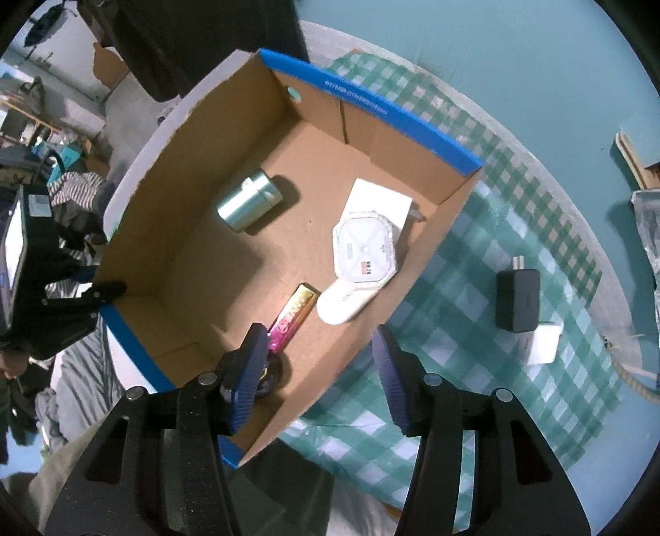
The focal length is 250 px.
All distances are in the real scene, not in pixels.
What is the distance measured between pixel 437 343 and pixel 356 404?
10.8 centimetres

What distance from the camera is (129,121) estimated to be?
1.172 metres

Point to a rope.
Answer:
(631, 379)

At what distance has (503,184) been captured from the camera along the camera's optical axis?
1.690 ft

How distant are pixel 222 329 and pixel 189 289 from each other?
0.207 ft

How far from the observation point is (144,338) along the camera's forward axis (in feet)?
0.647

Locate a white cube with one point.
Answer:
[543, 349]

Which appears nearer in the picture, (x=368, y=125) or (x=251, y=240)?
(x=368, y=125)

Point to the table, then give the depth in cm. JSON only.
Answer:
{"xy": [487, 264], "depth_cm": 23.1}

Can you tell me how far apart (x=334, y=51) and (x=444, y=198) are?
86.1cm

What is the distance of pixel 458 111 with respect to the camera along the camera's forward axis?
0.535 m

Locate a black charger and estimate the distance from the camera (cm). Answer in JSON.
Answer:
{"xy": [518, 301], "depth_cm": 19.1}

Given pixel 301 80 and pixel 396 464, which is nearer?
pixel 301 80

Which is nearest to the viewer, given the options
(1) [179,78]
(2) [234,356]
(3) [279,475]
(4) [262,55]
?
(2) [234,356]

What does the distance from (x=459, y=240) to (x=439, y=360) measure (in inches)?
5.03

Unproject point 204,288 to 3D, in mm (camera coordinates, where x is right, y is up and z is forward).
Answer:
(-134, -25, 270)

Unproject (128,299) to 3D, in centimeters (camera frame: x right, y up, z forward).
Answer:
(-21.4, -3.7, 22.3)

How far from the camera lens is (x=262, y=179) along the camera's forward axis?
0.738 feet

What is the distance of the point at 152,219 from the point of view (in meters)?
0.209

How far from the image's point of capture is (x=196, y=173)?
0.736ft

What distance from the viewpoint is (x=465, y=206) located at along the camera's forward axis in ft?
0.779
